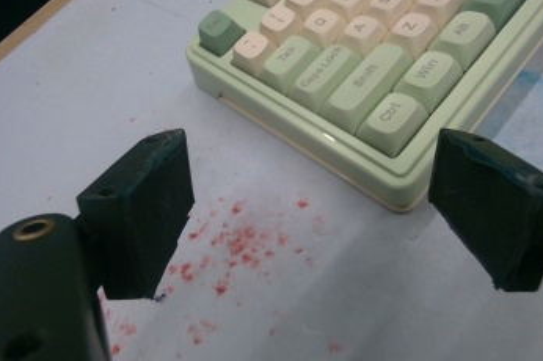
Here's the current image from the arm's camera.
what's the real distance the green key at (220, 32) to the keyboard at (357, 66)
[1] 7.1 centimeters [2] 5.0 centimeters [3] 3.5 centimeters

1

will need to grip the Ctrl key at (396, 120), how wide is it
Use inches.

0.9 inches

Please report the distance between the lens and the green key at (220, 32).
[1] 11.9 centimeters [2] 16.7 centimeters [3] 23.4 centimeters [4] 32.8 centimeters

2

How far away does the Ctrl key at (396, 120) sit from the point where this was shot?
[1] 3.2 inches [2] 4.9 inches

2

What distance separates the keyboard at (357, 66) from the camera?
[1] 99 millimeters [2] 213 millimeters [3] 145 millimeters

3

